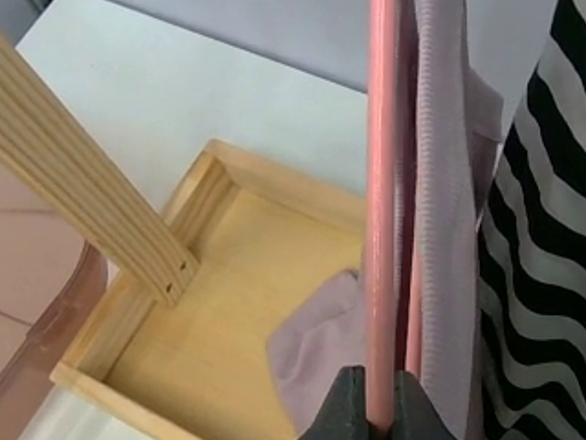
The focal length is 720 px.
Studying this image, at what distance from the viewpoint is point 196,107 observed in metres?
0.725

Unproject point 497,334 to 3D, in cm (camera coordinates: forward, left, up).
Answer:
(38.4, -11.3, -6.3)

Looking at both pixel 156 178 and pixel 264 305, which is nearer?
pixel 264 305

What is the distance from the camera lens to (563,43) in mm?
262

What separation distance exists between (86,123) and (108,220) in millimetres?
263

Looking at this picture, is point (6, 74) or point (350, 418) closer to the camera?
point (350, 418)

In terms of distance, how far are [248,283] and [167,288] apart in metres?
0.066

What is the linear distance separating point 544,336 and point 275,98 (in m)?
0.433

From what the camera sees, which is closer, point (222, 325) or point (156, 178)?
point (222, 325)

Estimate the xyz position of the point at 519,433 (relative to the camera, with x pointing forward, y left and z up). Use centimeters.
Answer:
(40.5, -13.4, -12.7)

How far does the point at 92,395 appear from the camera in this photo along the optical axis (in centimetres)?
55.1

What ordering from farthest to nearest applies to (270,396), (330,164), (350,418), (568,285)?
(330,164) → (270,396) → (568,285) → (350,418)

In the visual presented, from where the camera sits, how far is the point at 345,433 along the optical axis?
102 mm

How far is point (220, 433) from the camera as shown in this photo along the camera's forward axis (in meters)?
0.562

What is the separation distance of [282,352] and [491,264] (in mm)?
242

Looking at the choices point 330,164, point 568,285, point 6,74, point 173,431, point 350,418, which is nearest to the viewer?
point 350,418

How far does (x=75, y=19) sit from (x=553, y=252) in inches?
25.79

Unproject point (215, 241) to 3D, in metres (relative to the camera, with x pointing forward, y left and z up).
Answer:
(0.642, 0.067, -0.019)

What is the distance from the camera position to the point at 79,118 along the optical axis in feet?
2.461

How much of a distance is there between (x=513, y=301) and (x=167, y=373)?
0.342 m

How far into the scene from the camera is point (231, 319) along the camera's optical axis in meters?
0.605

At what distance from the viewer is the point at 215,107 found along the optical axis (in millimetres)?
720

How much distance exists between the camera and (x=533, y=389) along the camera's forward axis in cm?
36.8
